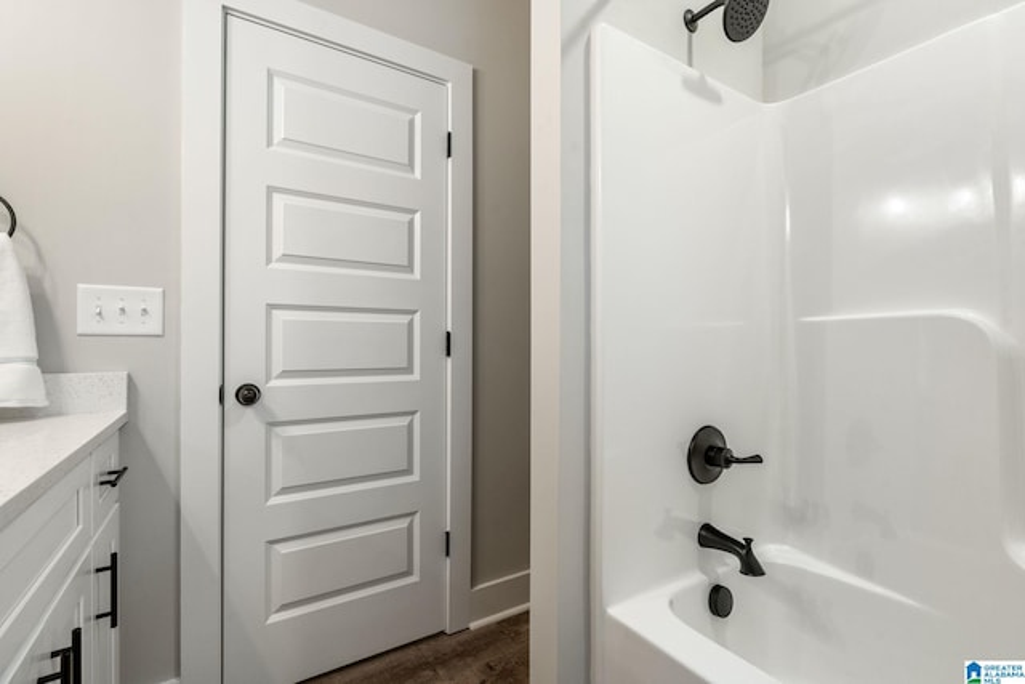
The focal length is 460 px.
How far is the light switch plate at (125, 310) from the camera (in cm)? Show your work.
Endpoints: (76, 309), (163, 311)
True size ≈ 24.8 cm
Apparent size = √((163 - 76)² + (311 - 309)²) = 87 px
Distance = focal length · true size / apparent size = 460 · 24.8 / 87 = 131.1 cm
